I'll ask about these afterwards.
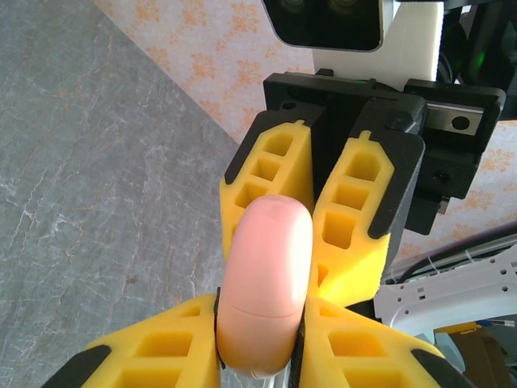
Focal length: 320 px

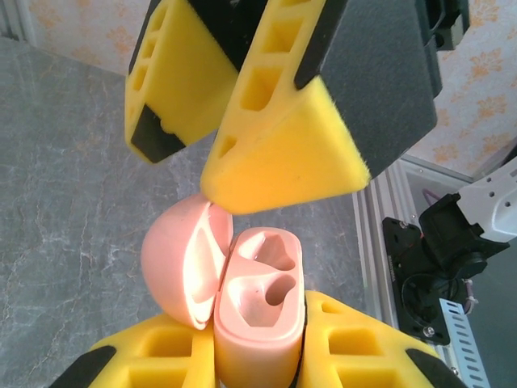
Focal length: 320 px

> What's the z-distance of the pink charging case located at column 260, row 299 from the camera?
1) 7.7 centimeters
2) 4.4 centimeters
1)
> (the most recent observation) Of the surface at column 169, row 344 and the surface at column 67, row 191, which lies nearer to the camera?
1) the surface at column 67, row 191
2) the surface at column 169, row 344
2)
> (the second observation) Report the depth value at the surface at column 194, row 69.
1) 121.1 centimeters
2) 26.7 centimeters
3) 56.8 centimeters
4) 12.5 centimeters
4)
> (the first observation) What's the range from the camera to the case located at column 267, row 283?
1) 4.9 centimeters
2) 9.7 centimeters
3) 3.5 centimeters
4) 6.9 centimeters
4)
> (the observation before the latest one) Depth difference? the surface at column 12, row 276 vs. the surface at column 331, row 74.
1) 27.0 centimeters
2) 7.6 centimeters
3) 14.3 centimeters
3)
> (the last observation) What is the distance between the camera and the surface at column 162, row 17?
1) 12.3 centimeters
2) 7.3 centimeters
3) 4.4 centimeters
1)
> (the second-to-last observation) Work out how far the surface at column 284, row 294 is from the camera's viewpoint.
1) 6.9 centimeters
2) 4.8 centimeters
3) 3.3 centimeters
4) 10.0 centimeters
1)
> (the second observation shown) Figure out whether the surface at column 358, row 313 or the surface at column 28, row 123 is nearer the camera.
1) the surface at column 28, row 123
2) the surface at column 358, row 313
2)
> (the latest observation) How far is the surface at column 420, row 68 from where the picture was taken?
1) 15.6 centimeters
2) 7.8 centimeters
2)
